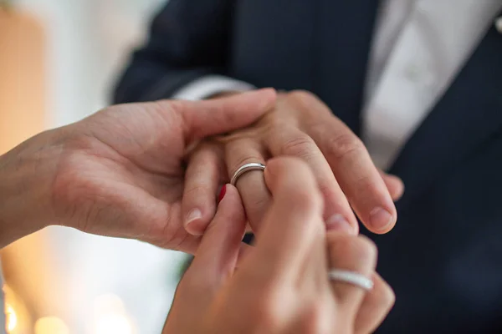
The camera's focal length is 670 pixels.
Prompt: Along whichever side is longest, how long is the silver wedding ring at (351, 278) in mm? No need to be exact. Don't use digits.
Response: eighteen millimetres

